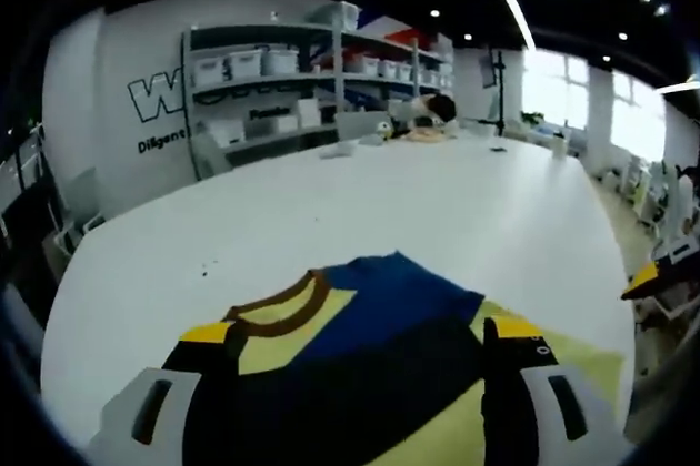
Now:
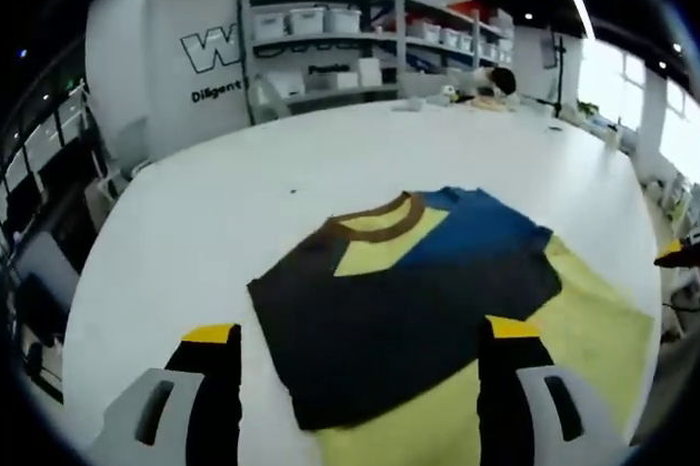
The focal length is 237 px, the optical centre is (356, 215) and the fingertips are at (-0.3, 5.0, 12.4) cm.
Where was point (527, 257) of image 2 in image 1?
[452, 331]
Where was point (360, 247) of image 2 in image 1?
[258, 344]
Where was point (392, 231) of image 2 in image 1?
[292, 321]
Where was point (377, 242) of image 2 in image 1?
[276, 336]
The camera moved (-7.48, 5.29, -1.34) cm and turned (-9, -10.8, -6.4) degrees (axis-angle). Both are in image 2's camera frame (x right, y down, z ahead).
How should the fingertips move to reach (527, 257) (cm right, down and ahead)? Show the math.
Match in image 1: (452, 331)
Lens distortion: too large to triangulate
Depth by eye: about 21.7 cm
Right of the camera: about 19.7 cm
Down from the camera: about 4.9 cm
From the fingertips = (right, down, depth) - fingertips = (19.7, 4.9, 21.7) - (-0.3, 5.0, 12.4) = (20.0, -0.1, 9.3) cm
If I closed now, would that point be between the fingertips? no
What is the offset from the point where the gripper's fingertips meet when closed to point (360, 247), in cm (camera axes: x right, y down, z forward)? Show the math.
Match in image 1: (258, 344)
Lens distortion: too large to triangulate
Depth by eye: about 25.0 cm
Right of the camera = (x - centre x) * depth / focal length = (360 - 356) * 25.0 / 237 = 0.4 cm
Down from the camera = (y - centre y) * depth / focal length = (247 - 215) * 25.0 / 237 = 3.4 cm
From the fingertips = (right, down, depth) - fingertips = (0.4, 3.4, 25.0) - (-0.3, 5.0, 12.4) = (0.7, -1.6, 12.6) cm
If I closed now, would that point be between the fingertips? no
